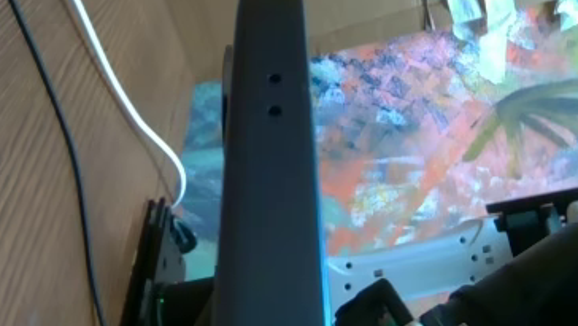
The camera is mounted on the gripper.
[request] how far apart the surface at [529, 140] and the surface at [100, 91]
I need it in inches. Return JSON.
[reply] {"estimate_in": 37.0}
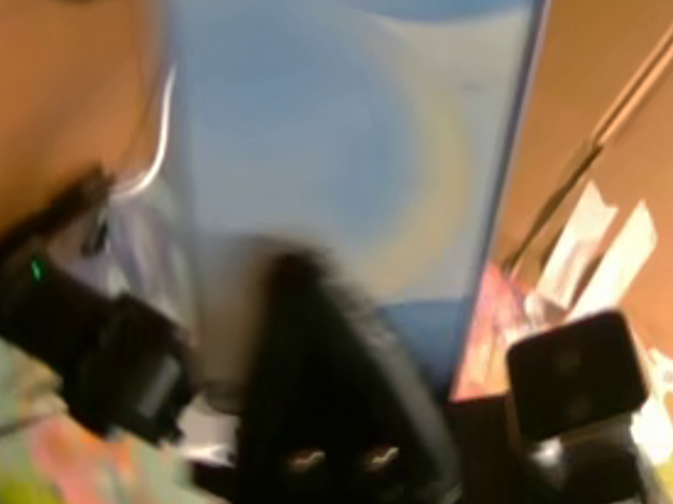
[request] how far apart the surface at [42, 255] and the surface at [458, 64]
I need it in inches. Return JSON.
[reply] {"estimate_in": 18.7}
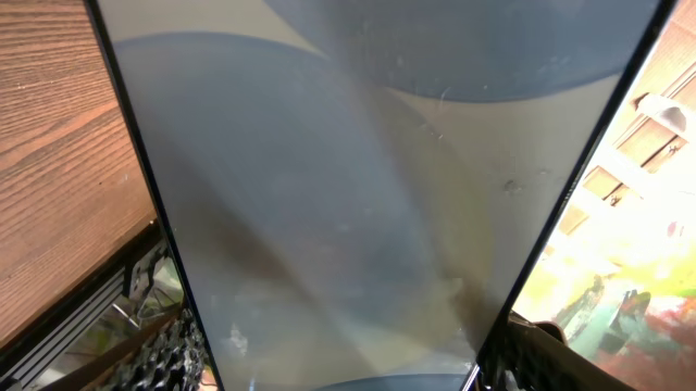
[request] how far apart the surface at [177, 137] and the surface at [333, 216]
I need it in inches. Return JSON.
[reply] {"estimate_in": 1.3}
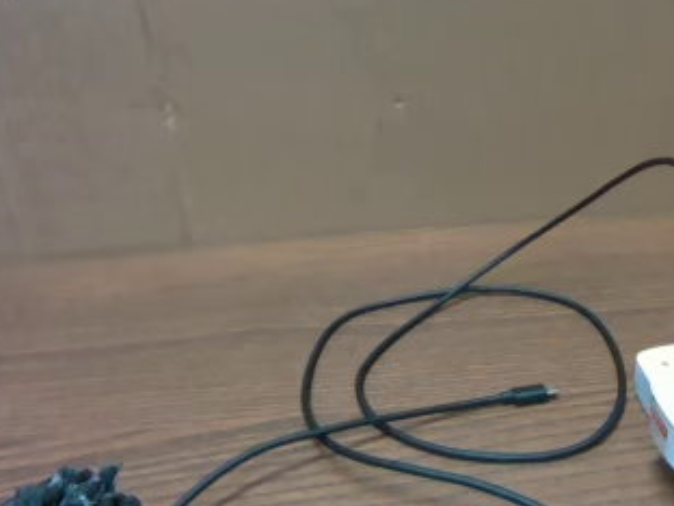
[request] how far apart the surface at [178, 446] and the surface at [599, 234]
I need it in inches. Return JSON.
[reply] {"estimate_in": 14.4}
